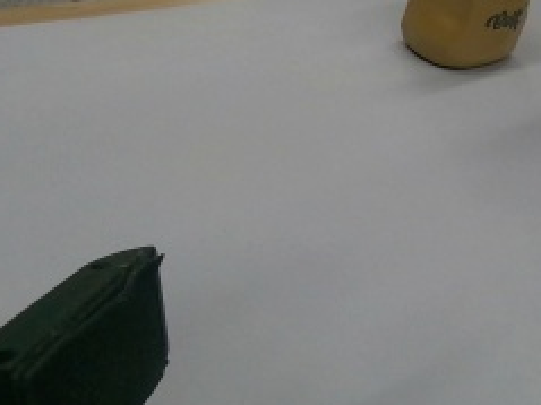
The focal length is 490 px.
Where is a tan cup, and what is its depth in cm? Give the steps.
Location: (465, 14)
Edges: (406, 15), (526, 15)
Size in the image = 526 - 406 = 120 px
Actual size ≈ 8.0 cm
Distance from the camera = focal length * actual size / size in the image = 490 * 8.0 / 120 = 32.7 cm
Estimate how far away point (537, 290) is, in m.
0.194
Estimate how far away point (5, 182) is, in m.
0.212
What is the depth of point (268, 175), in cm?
23.2
